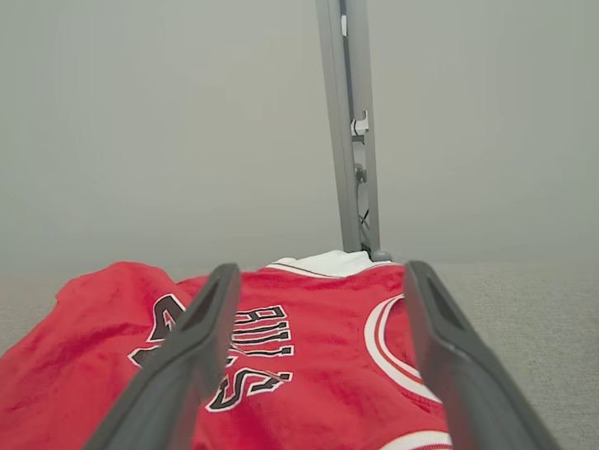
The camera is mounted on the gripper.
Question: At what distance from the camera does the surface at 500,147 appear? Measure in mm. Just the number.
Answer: 659

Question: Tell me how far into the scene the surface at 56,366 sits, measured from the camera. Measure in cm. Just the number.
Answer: 32.1

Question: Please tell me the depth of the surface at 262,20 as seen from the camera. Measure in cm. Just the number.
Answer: 65.3

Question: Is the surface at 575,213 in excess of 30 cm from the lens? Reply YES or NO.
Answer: YES

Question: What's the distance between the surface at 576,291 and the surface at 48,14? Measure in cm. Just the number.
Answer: 87.2

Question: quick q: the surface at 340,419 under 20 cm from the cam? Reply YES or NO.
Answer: NO

